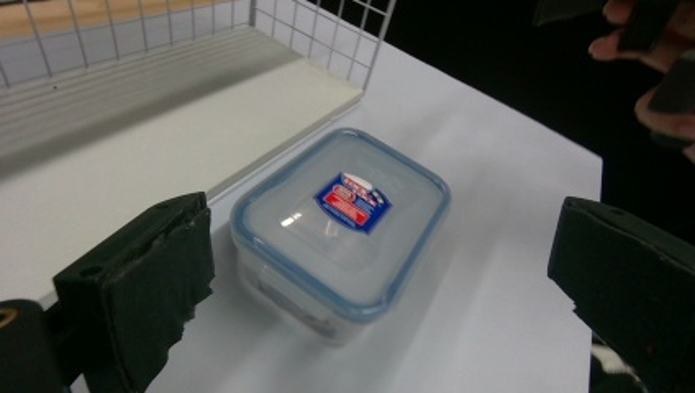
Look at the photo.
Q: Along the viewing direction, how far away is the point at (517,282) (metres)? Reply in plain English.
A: The estimated depth of the point at (517,282) from the camera is 0.259 metres.
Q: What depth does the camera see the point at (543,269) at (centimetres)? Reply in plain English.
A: The z-distance from the camera to the point at (543,269) is 27.6 centimetres.
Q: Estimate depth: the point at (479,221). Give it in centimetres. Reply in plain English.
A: The point at (479,221) sits 29.4 centimetres from the camera.
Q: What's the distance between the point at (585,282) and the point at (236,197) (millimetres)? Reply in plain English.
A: Measured in 3D, the distance from the point at (585,282) to the point at (236,197) is 213 millimetres.
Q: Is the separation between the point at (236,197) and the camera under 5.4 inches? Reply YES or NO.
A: NO
